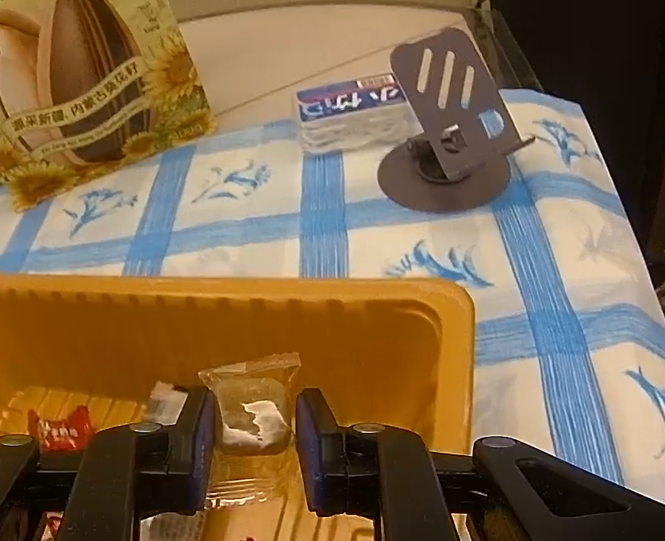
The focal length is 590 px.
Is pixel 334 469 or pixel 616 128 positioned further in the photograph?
pixel 616 128

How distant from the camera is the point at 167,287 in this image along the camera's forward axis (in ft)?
0.826

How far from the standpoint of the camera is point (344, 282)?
23.7cm

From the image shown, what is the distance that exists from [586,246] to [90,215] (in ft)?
1.133

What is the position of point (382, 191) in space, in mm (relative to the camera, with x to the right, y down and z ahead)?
(33, -51, 385)

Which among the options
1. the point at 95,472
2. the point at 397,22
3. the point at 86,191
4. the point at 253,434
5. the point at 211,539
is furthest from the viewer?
the point at 397,22

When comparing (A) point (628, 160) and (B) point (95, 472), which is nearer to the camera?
(B) point (95, 472)

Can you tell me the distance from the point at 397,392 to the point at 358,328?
0.034 m

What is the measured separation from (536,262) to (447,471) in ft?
0.804

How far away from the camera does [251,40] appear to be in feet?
2.039

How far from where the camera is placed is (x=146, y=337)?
0.264 metres

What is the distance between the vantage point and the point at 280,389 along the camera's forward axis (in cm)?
14.3

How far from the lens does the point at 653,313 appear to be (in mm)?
288

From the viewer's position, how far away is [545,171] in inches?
14.44

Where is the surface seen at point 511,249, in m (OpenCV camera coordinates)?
(0.102, -0.011, 0.326)

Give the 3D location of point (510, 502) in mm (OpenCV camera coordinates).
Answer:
(25, 31, 74)

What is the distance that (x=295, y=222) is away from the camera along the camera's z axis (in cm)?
37.6

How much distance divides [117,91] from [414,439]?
40.8cm

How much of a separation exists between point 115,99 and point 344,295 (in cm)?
29.5

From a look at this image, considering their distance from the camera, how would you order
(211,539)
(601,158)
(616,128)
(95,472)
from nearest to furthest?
(95,472) → (211,539) → (601,158) → (616,128)

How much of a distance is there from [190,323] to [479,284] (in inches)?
6.01

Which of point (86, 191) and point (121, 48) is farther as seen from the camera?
point (86, 191)

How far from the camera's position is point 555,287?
300 millimetres
